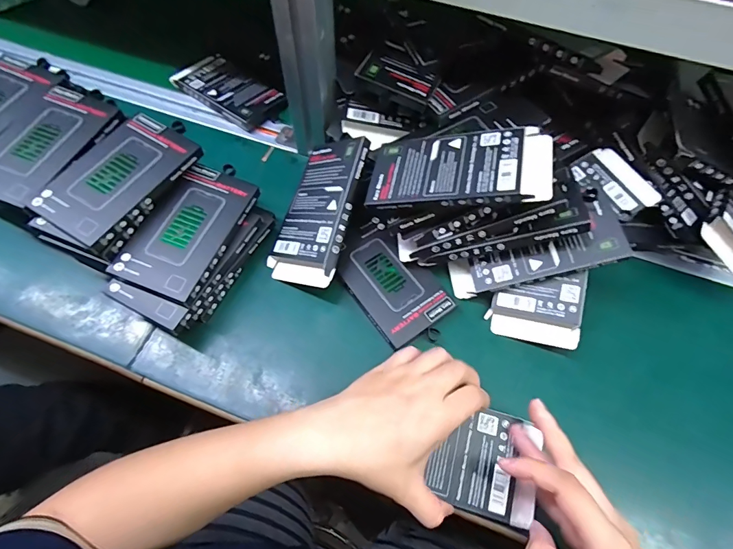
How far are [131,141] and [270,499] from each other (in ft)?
1.555

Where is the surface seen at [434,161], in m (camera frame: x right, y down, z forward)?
(0.061, -0.102, 0.346)

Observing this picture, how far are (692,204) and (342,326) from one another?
1.228 ft

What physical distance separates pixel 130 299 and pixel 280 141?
25.0cm

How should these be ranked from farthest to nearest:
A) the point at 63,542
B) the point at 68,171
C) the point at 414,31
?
the point at 414,31 > the point at 68,171 > the point at 63,542

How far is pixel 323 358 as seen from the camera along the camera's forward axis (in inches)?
14.36

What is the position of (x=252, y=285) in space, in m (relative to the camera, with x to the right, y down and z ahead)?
(-0.115, 0.011, 0.387)

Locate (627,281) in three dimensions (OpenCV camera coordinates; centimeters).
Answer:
(27.8, 0.7, 40.6)

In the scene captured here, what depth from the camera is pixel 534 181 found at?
0.990 feet

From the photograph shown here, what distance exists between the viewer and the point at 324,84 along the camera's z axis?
1.265 ft

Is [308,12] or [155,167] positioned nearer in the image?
[308,12]

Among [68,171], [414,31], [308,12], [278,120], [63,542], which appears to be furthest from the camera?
[278,120]

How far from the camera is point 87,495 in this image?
28.3 centimetres

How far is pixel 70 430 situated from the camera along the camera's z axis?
67.0cm

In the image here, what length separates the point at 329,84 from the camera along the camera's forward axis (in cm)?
39.4

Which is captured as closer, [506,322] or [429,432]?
[429,432]

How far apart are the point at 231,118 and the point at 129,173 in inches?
6.68

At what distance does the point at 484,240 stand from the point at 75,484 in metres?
0.389

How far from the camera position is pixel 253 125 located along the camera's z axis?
0.481m

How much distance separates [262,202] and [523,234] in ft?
0.908

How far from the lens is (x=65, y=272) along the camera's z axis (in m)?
0.735

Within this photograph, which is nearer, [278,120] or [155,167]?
[155,167]

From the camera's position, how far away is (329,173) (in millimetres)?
387
